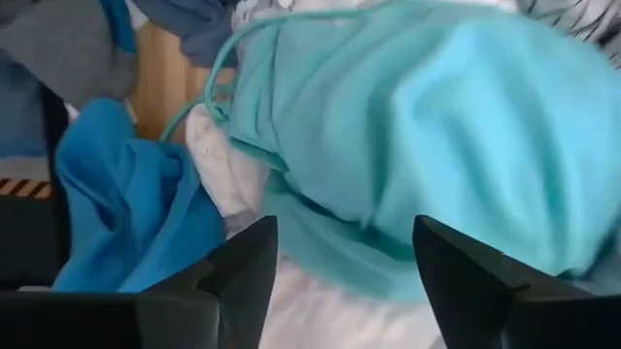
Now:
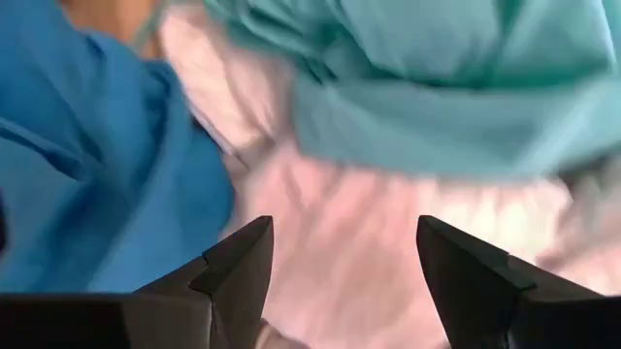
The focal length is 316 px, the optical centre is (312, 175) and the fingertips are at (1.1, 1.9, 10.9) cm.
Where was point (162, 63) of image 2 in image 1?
[183, 146]
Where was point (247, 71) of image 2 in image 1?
[242, 164]
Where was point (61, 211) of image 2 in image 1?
[100, 248]
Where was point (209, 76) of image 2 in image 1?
[215, 161]
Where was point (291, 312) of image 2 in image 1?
out of view
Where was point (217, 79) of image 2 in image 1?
[221, 164]
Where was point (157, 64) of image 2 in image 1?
[179, 148]
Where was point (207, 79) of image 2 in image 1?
[213, 163]
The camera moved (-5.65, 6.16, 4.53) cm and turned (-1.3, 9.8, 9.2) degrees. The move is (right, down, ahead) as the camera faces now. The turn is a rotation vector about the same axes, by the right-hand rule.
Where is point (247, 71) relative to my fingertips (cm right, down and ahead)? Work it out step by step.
Match in image 1: (242, 164)
Lens distortion: small
Without the rotation = (242, 164) rotated by (1.3, -9.8, -9.2) degrees = (181, 172)
Disparity in y = 172 - 71 = 101 px
Pixels from centre = 172 - 175 = -3 px
Depth = (focal length * move down - pixels from centre * move ahead) / disparity = (316 * 6.16 - (-3) * 4.53) / 101 = (1946.56 - (-13.59)) / 101 = 1960.15 / 101 = 19.4 cm
Right of the camera = (x - centre x) * depth / focal length = (247 - 312) * 19.4 / 316 = -4.0 cm
Down from the camera = (y - centre y) * depth / focal length = (71 - 175) * 19.4 / 316 = -6.4 cm
From the fingertips = (right, down, depth) - fingertips = (-4.0, -6.4, 19.4) - (1.1, 1.9, 10.9) = (-5.1, -8.3, 8.5) cm
Would closing now pinch that exact spot? no
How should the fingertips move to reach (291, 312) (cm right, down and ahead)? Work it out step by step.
Match in image 1: out of view, so can't triangulate
Depth by eye ≈ 17.3 cm
Right of the camera = (x - centre x) * depth / focal length = (291 - 312) * 17.3 / 316 = -1.1 cm
Down from the camera = (y - centre y) * depth / focal length = (312 - 175) * 17.3 / 316 = 7.5 cm
From the fingertips = (right, down, depth) - fingertips = (-1.1, 7.5, 17.3) - (1.1, 1.9, 10.9) = (-2.2, 5.6, 6.4) cm
Would closing now pinch that exact spot? no
